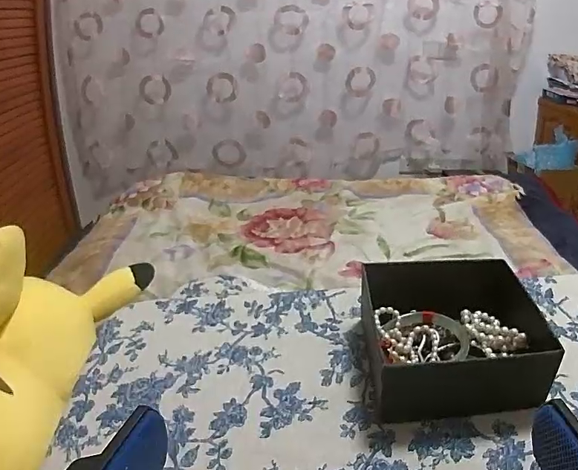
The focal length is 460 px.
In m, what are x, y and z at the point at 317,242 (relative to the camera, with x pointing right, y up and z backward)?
(0.073, -0.020, -1.176)

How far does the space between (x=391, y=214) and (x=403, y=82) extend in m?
1.061

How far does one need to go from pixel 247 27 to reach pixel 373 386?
199.0cm

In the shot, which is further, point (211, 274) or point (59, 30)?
point (59, 30)

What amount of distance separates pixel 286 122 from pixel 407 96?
0.603 metres

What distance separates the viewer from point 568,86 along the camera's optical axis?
191.0cm

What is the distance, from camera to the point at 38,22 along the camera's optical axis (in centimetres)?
103.4

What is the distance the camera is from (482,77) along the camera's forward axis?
2.042 meters

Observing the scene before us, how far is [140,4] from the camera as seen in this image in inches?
74.58

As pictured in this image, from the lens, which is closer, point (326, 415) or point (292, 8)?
point (326, 415)

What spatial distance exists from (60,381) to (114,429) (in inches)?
12.34

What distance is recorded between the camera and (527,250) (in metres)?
1.070

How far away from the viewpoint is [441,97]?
2.110 metres

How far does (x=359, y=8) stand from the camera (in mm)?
1945

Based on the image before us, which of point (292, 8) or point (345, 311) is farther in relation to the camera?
point (292, 8)

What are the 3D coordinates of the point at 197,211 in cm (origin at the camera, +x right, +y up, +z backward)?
(-27.3, 7.2, -135.4)

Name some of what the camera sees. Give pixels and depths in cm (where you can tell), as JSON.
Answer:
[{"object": "grey-green bangle", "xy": [437, 327]}, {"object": "floral cover", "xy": [322, 227], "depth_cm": 125.6}, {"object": "black open box", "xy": [467, 377], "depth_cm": 26.7}]

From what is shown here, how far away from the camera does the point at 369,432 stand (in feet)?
0.941
